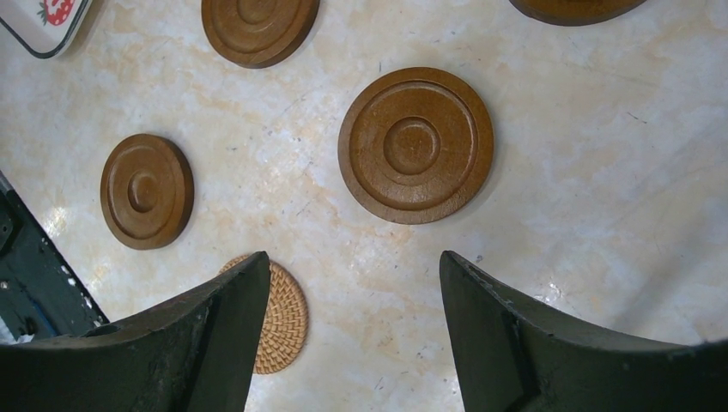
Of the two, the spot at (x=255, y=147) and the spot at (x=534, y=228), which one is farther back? The spot at (x=255, y=147)
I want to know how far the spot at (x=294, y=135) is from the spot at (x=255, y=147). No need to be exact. About 4 cm
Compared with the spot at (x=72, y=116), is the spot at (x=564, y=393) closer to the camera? Yes
